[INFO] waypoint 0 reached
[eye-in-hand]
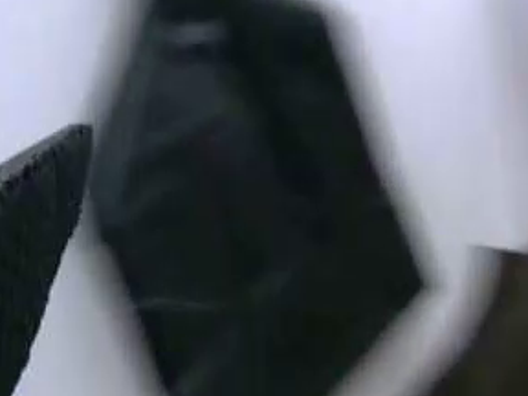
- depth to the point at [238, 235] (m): 0.55
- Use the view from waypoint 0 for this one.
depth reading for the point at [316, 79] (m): 0.60
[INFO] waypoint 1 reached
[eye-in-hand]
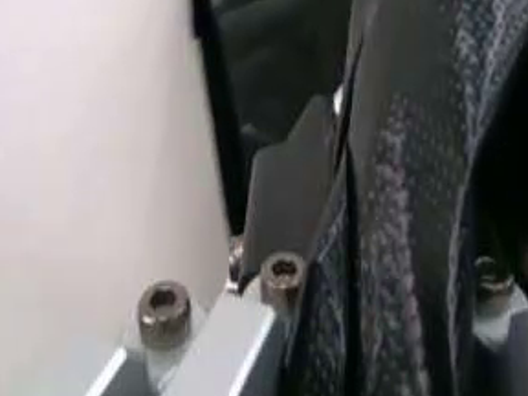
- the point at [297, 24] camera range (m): 0.43
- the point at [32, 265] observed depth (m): 0.41
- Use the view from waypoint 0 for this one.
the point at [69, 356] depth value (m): 0.50
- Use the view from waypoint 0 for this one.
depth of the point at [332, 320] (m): 0.59
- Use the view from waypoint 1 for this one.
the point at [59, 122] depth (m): 0.40
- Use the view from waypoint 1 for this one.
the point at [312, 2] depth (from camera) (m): 0.43
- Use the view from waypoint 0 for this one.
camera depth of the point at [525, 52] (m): 0.83
